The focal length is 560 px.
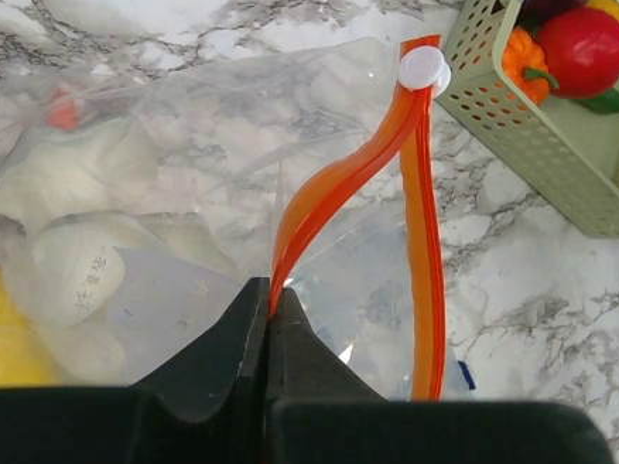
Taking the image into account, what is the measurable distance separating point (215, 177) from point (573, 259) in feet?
1.33

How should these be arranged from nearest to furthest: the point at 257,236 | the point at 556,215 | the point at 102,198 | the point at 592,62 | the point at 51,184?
the point at 51,184 → the point at 102,198 → the point at 257,236 → the point at 592,62 → the point at 556,215

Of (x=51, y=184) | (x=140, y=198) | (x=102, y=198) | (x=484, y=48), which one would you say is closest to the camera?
(x=51, y=184)

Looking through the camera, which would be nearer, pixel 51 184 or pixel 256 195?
pixel 51 184

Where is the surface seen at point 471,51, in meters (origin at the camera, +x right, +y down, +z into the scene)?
(0.129, -0.144, 0.444)

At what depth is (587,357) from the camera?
597 mm

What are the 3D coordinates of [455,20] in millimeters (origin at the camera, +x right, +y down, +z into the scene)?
(132, -191, 501)

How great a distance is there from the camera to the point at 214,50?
37.8cm

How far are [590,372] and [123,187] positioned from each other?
0.52 meters

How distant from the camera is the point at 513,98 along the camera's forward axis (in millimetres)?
424

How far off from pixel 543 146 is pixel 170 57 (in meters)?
0.31

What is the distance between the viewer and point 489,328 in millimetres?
518

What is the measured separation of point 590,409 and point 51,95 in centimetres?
59.6

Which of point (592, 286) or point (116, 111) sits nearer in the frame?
point (116, 111)

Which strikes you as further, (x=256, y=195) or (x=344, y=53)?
(x=344, y=53)

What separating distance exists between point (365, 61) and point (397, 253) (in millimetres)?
156

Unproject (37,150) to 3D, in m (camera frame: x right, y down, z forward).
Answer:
(-0.151, -0.045, 0.300)

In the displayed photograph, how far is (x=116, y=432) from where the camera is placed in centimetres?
3.5

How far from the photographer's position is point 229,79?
1.260ft

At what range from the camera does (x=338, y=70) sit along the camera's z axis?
17.04 inches

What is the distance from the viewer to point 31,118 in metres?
0.32

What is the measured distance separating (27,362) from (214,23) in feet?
0.81

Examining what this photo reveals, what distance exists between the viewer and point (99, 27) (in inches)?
13.31
